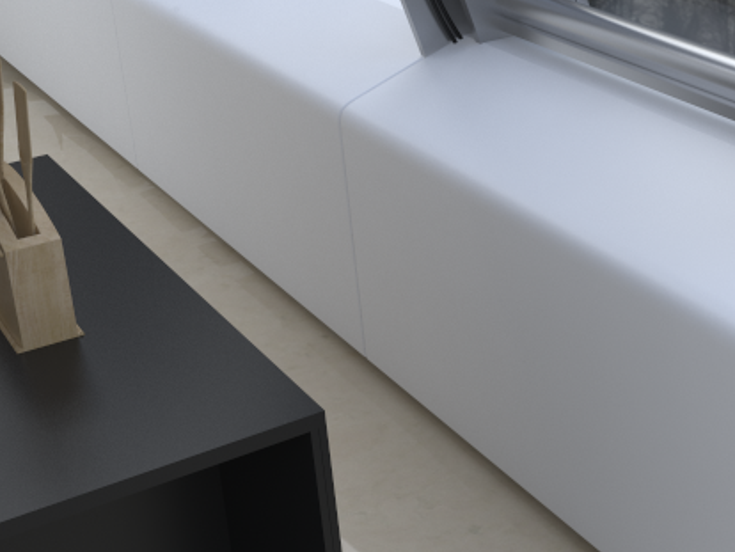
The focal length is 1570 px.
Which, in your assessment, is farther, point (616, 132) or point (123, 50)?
point (123, 50)

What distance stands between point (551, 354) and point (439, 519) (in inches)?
18.4

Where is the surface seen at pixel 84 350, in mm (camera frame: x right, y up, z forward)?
(-314, -81, 1843)

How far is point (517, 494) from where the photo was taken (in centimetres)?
305

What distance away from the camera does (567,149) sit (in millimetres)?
2778

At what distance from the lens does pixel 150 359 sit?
1.80 meters

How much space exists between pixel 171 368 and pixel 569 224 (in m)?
0.98

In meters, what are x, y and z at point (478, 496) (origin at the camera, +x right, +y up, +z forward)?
(0.21, -0.42, 3.06)

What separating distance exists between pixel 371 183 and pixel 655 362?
98 cm

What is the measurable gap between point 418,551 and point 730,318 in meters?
0.93

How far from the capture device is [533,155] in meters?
2.81

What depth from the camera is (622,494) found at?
8.58ft

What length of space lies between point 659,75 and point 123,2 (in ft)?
6.90

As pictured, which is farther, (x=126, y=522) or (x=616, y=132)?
(x=616, y=132)

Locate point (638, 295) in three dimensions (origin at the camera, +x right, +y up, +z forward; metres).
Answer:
(0.41, -0.03, 2.40)

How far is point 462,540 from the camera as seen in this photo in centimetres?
293

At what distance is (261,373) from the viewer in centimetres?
174

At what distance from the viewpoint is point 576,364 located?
264 centimetres

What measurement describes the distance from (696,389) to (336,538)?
803 millimetres

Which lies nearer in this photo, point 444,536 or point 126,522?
point 126,522

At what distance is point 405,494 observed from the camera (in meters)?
3.10

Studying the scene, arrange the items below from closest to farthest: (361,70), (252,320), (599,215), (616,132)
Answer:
(599,215), (616,132), (361,70), (252,320)

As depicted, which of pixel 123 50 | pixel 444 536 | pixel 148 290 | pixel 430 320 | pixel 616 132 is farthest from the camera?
pixel 123 50
